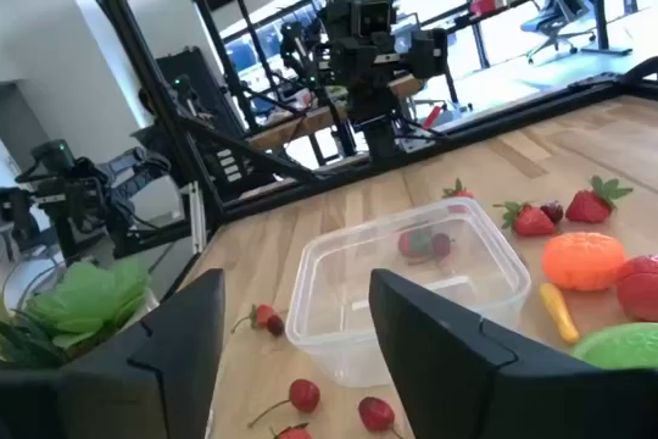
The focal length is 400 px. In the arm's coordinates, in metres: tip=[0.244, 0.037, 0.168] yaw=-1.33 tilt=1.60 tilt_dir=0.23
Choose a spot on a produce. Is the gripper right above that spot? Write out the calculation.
Produce: pixel (592, 206)
Where the gripper would land: below the picture
Offset right in the picture ≈ 0.245 m
Offset up in the picture ≈ 0.254 m
Picture right, in the arm's axes = (cos(yaw), sin(yaw)) = (cos(-1.33), sin(-1.33)) = (0.238, -0.971)
Picture up, in the arm's axes = (-sin(yaw), cos(yaw)) = (0.971, 0.238)
Move = offset right * picture right + offset up * picture up = 0.245 * (0.238, -0.971) + 0.254 * (0.971, 0.238) = (0.305, -0.177) m
Target = tip + move = (0.244, 0.037) + (0.305, -0.177) = (0.549, -0.140) m
Length of the move = sqrt(0.305^2 + (-0.177)^2) = 0.353 m
Lined up (within 0.02 m)? 0.353 >= 0.02, so no
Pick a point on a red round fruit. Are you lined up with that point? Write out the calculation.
Red round fruit: pixel (639, 284)
Where the gripper would land: below the picture
Offset right in the picture ≈ 0.179 m
Offset up in the picture ≈ 0.126 m
Picture right, in the arm's axes = (cos(yaw), sin(yaw)) = (cos(-1.33), sin(-1.33)) = (0.238, -0.971)
Picture up, in the arm's axes = (-sin(yaw), cos(yaw)) = (0.971, 0.238)
Move = offset right * picture right + offset up * picture up = 0.179 * (0.238, -0.971) + 0.126 * (0.971, 0.238) = (0.165, -0.144) m
Target = tip + move = (0.244, 0.037) + (0.165, -0.144) = (0.409, -0.107) m
Length of the move = sqrt(0.165^2 + (-0.144)^2) = 0.219 m
Lined up (within 0.02 m)? 0.219 >= 0.02, so no
